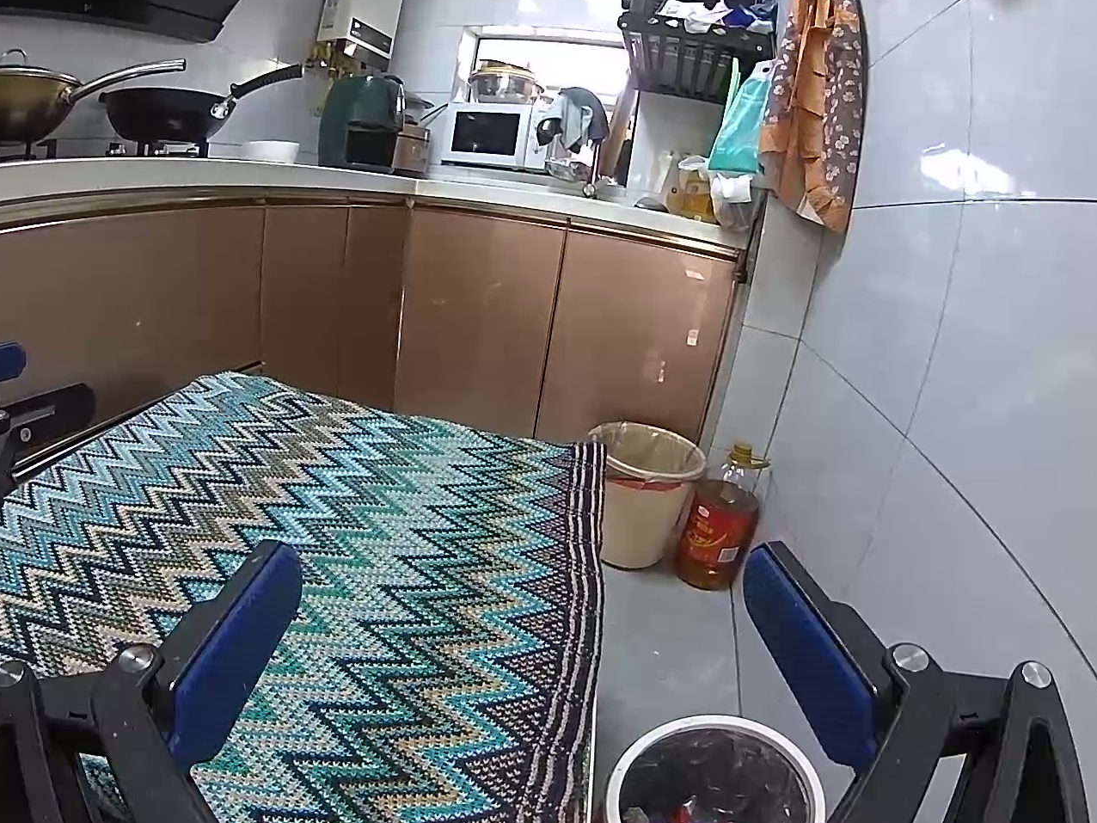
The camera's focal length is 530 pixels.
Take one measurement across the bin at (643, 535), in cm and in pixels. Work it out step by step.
Actual size ~ 33.4 cm
Edge pixels: (644, 425), (659, 559)
Size in pixels = sqrt((659 - 644)**2 + (559 - 425)**2) = 135 px
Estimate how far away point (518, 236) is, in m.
1.35
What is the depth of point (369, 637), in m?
0.34
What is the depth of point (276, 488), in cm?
48.9
